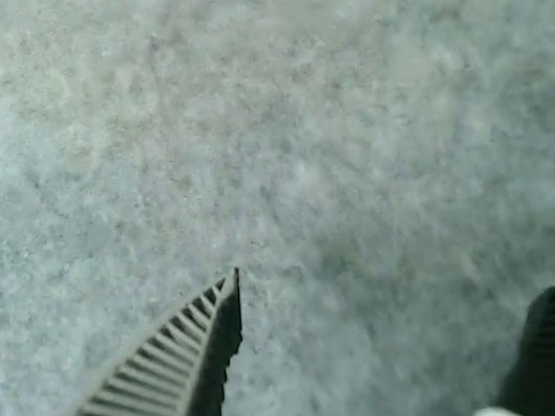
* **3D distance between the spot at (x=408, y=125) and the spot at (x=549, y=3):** 5.5 cm
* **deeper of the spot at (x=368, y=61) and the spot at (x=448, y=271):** The spot at (x=368, y=61)
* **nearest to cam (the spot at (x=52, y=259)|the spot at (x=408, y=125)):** The spot at (x=408, y=125)
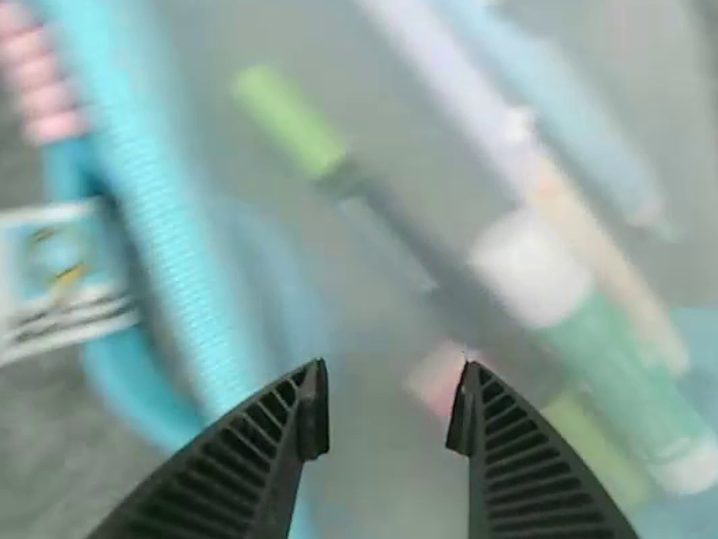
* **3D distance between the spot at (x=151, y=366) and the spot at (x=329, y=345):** 4.2 cm
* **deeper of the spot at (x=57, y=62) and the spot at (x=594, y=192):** The spot at (x=594, y=192)
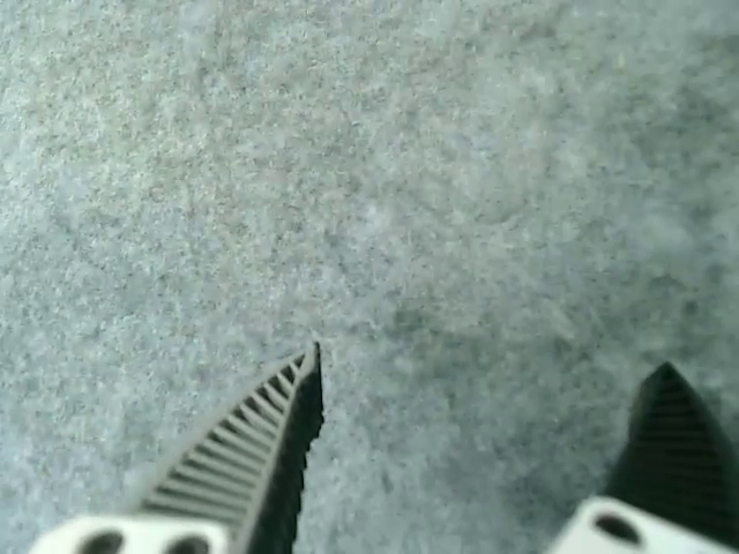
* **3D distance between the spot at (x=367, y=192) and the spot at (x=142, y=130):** 8.7 cm
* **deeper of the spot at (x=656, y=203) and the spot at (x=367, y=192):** The spot at (x=367, y=192)
